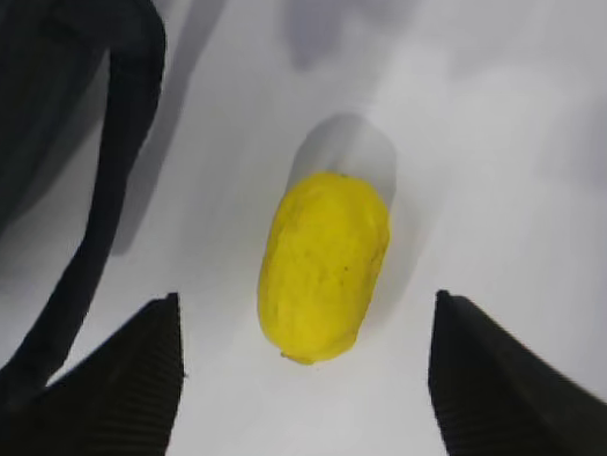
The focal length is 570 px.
Input: am i right that the surface at column 130, row 112 is further from camera than the surface at column 422, row 117
Write 1 for yes and 0 for no.
Output: 0
Input: How far is the surface at column 434, row 108 away from the surface at column 237, row 274?
Output: 10.4 cm.
Input: depth of the surface at column 457, row 110
Output: 22.1 cm.
Input: The surface at column 422, row 117 from the surface at column 457, row 110, distance?
Output: 1.3 cm.
Input: What's the range from the camera to the surface at column 491, row 39?
Output: 21.8 cm.
Input: What is the distance between the camera and the surface at column 72, row 184?
Output: 24.1 cm.
Input: Kindly provide the distance between the surface at column 130, row 112 and the surface at column 491, row 39.
Output: 13.8 cm.
Input: distance camera the surface at column 434, row 108
Output: 22.2 cm.
